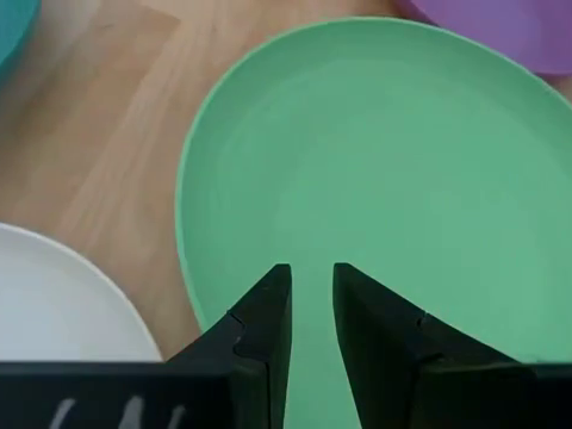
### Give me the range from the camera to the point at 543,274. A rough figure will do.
The depth is 0.23 meters.

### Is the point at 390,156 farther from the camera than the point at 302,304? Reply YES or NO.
YES

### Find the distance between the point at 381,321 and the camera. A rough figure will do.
Roughly 0.07 meters from the viewpoint.

